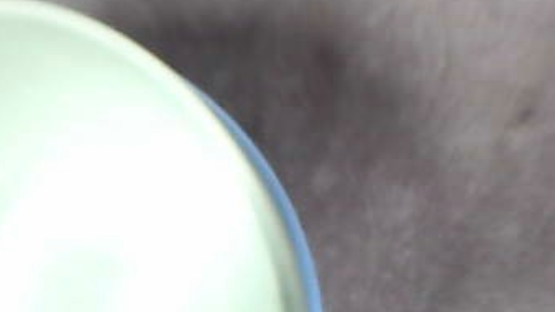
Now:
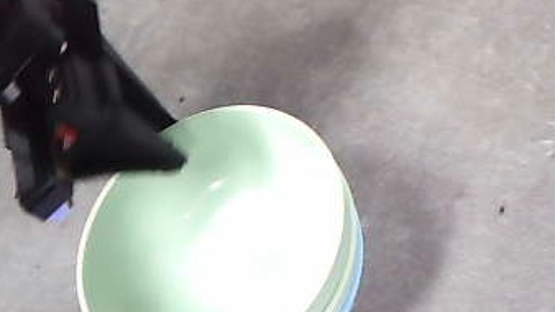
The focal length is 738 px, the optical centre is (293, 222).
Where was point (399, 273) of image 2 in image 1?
[404, 291]
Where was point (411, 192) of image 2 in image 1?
[427, 111]
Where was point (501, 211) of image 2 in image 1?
out of view
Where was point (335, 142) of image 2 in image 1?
out of view
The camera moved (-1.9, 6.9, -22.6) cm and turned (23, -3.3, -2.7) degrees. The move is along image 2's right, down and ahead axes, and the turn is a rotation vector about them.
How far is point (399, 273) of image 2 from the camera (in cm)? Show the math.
Match in image 1: (404, 291)
Lens distortion: small
Corrected for the turn = (404, 291) rotated by (-23, 3.3, 2.7) degrees = (455, 630)
Parallax in y = 630 − 273 = 357 px
Pixels from centre = 630 − 222 = 408 px
Depth = (focal length × move down − pixels from centre × move ahead) / parallax = (738 × 6.9 − 408 × (-22.6)) / 357 = (5092.2 − (-9220.8)) / 357 = 14313 / 357 = 40.1 cm
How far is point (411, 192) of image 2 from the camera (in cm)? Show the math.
Match in image 1: (427, 111)
Lens distortion: small
Corrected for the turn = (427, 111) rotated by (-23, 3.3, 2.7) degrees = (474, 420)
Parallax in y = 420 − 192 = 228 px
Pixels from centre = 420 − 222 = 198 px
Depth = (focal length × move down − pixels from centre × move ahead) / parallax = (738 × 6.9 − 198 × (-22.6)) / 228 = (5092.2 − (-4474.8)) / 228 = 9567 / 228 = 42.0 cm
